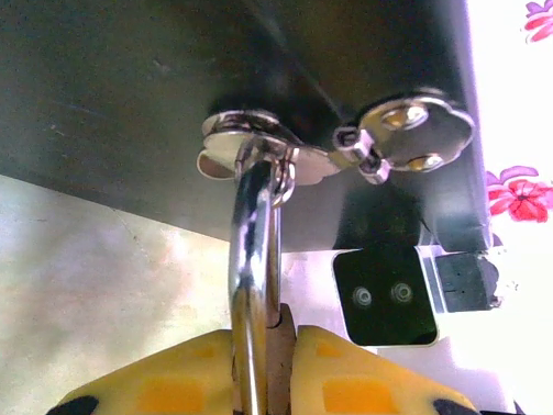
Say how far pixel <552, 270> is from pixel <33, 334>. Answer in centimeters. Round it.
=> 67
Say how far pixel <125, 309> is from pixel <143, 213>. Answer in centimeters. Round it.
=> 3
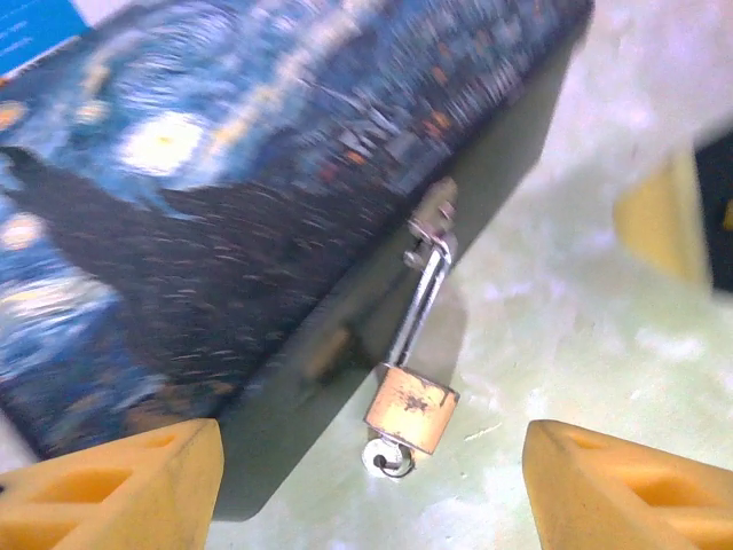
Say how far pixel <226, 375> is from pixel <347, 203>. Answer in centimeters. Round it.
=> 6
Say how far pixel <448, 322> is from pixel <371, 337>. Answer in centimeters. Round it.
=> 5
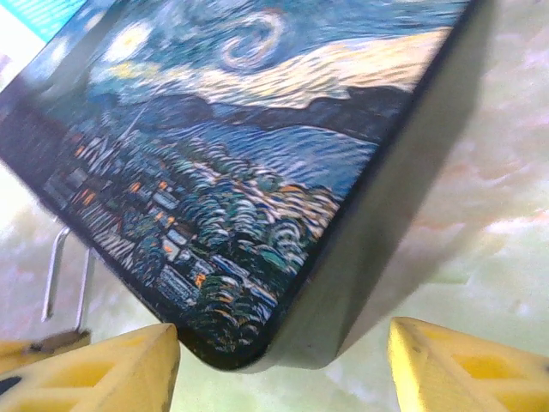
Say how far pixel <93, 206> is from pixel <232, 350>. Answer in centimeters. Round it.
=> 8
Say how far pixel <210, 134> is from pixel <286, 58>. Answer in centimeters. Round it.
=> 4
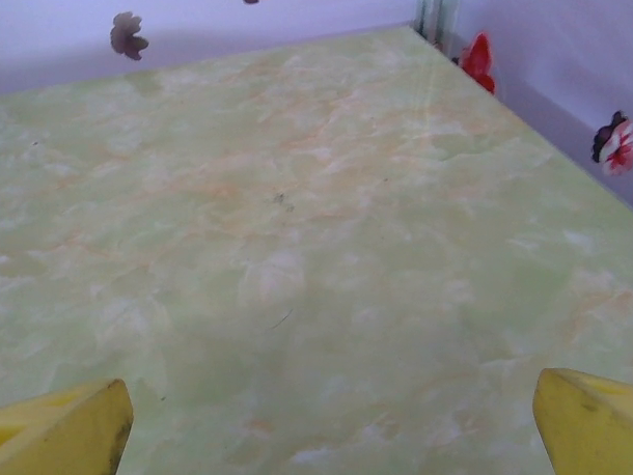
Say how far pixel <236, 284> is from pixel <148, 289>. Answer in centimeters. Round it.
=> 4
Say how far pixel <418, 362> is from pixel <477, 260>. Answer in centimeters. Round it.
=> 7
